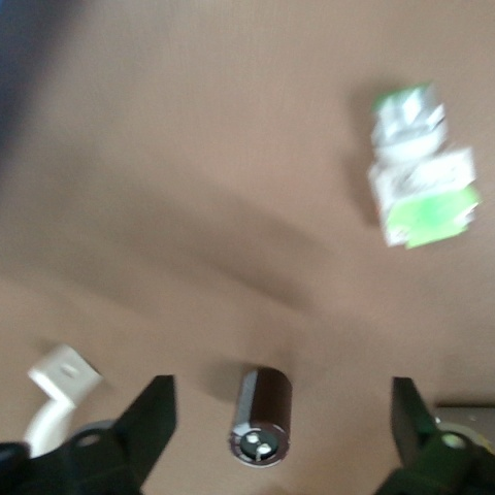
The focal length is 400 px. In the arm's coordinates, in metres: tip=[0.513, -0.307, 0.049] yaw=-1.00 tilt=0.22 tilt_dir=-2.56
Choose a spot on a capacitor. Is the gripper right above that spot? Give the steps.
Capacitor: at (262, 420)
Where the gripper would land: (289, 333)
Offset right in the picture ≈ -0.012 m
Offset up in the picture ≈ -0.024 m
Picture right, in the arm's axes = (cos(yaw), sin(yaw)) = (cos(-1.00), sin(-1.00)) = (0.540, -0.841)
Picture up, in the arm's axes = (-sin(yaw), cos(yaw)) = (0.841, 0.540)
Move = offset right · picture right + offset up · picture up = -0.012 · (0.540, -0.841) + (-0.024) · (0.841, 0.540) = (-0.027, -0.003) m
Goal = tip + move = (0.513, -0.307) + (-0.027, -0.003) = (0.486, -0.310) m
Distance to move = √((-0.027)² + (-0.003)²) = 0.027 m
Lined up (within 0.02 m)? 0.027 ≥ 0.02, so no
